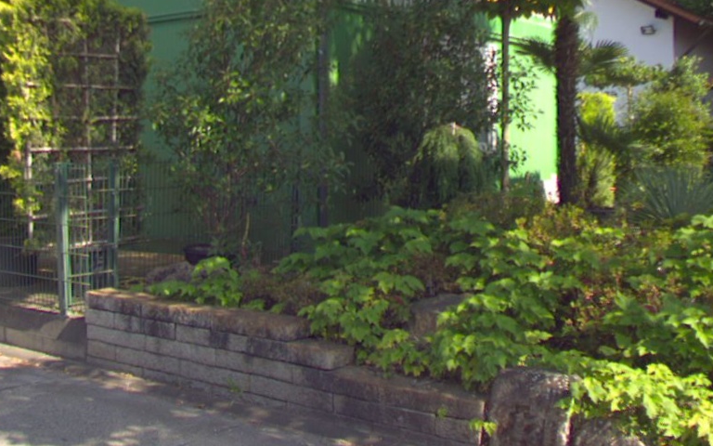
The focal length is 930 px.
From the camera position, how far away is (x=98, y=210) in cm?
742

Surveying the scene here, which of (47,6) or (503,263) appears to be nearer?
(503,263)

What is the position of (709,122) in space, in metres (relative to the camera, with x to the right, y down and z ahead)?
(4.71, -1.35, 13.08)

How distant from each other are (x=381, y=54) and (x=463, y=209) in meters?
3.02

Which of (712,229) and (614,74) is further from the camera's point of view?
(614,74)

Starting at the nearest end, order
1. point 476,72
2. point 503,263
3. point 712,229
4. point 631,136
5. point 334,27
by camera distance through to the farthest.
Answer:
1. point 503,263
2. point 712,229
3. point 334,27
4. point 476,72
5. point 631,136

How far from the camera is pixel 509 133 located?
32.5 ft

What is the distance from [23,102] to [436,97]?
378 centimetres

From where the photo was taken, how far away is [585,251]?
5639mm

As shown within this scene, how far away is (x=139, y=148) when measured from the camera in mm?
7635

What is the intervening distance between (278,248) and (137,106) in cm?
228

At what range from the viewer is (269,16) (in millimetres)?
6863

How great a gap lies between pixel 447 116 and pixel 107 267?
10.7 ft

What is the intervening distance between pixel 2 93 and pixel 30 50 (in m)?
1.01

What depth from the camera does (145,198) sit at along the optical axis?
25.7ft

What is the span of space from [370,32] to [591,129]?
2866 mm

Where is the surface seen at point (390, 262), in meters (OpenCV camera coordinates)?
(0.20, 0.23, 5.93)

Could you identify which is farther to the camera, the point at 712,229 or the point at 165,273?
the point at 165,273

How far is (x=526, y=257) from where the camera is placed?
582 cm

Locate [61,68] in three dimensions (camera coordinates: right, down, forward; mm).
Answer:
(-2285, -1155, 6908)

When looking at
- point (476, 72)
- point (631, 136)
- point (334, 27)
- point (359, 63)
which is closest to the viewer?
point (334, 27)

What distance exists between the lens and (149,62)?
301 inches

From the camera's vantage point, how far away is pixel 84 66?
7.12m
